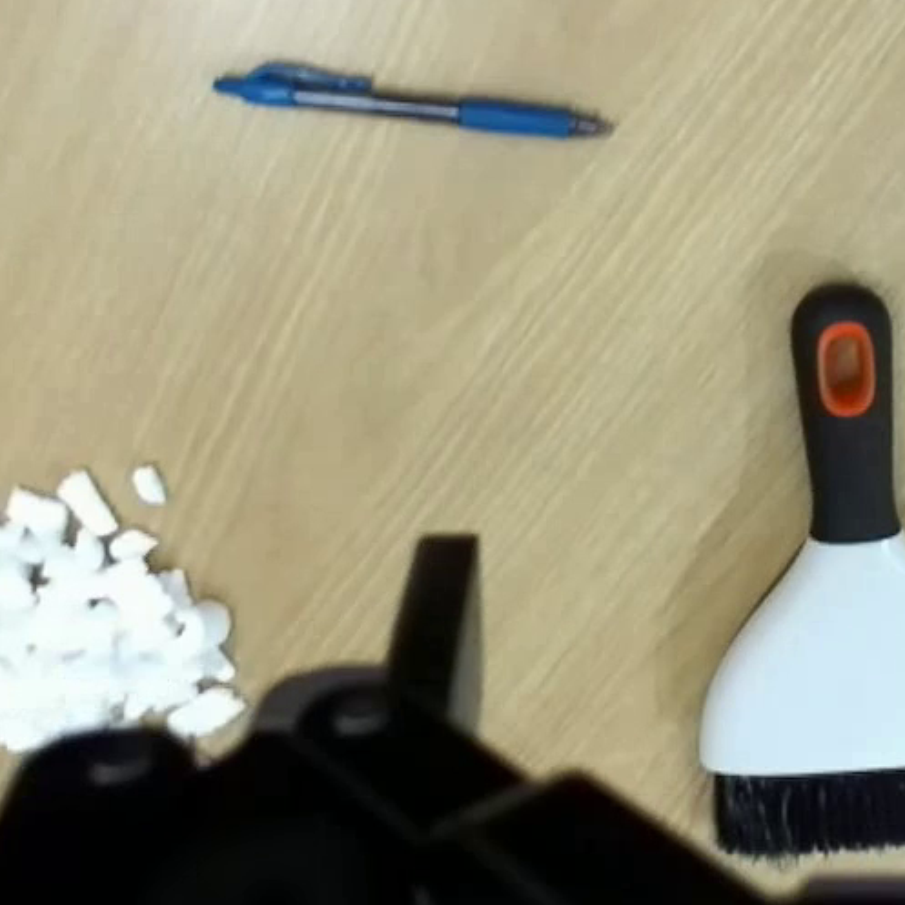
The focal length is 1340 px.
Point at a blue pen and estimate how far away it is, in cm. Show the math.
Location: (412, 106)
Opposite edges: (219, 77), (610, 124)
Span in the image = sqrt((610 - 219)^2 + (124 - 77)^2) = 394 px
True span: about 13.8 cm
Depth = focal length * true span / span in the image = 1340 * 13.8 / 394 = 46.9 cm
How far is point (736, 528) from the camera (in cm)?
56.3
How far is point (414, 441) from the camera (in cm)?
54.7
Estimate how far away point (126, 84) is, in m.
0.47
